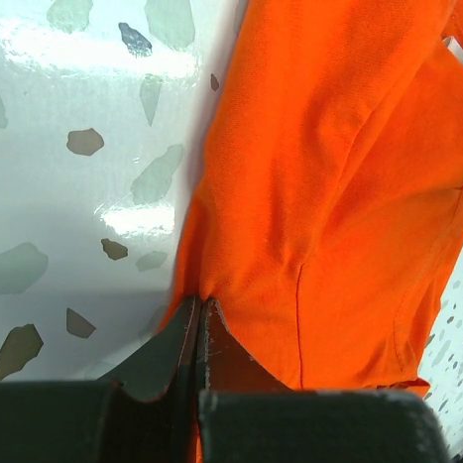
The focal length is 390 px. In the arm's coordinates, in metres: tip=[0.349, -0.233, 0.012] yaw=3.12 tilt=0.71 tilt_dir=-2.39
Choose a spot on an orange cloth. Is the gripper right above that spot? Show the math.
Orange cloth: at (331, 213)
Where the gripper would land: (194, 298)
Gap right in the image ≈ 0.059 m
Gap up in the image ≈ 0.029 m
Image right, in the arm's axes = (cos(yaw), sin(yaw)) = (cos(3.12), sin(3.12)) = (-1.000, 0.022)
Image up, in the arm's axes = (-sin(yaw), cos(yaw)) = (-0.022, -1.000)
Move = gap right * image right + gap up * image up = 0.059 * (-1.000, 0.022) + 0.029 * (-0.022, -1.000) = (-0.060, -0.028) m
New position = tip + move = (0.349, -0.233) + (-0.060, -0.028) = (0.289, -0.261) m
Distance to move = sqrt((-0.060)^2 + (-0.028)^2) = 0.066 m
Lined up (within 0.02 m)? 0.066 >= 0.02, so no
